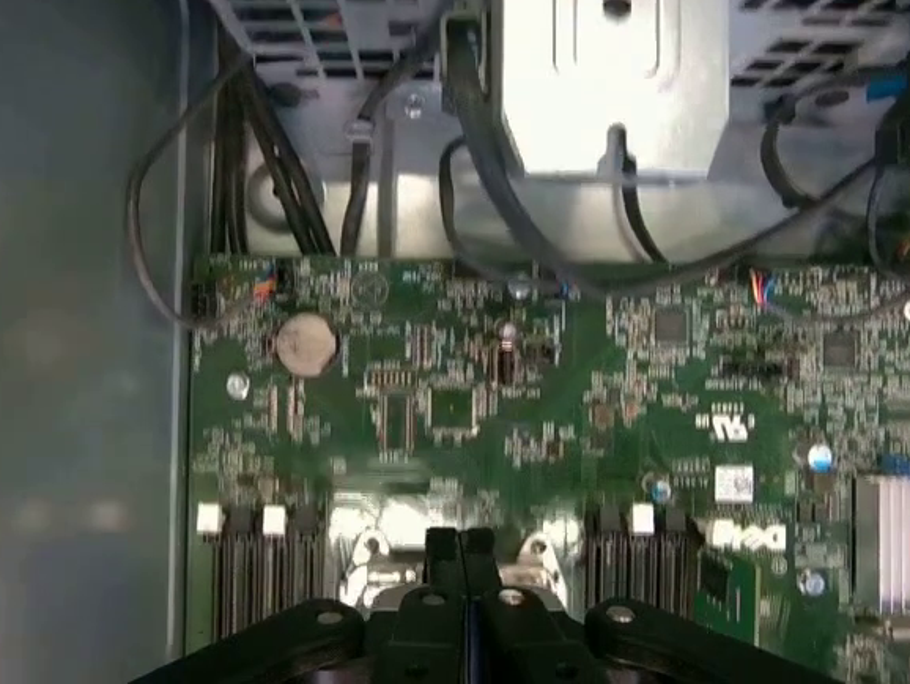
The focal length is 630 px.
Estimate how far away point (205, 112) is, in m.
0.220
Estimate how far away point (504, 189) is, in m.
0.147
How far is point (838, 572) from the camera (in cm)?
20.9
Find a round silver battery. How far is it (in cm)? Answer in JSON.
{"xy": [306, 341], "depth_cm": 20.5}
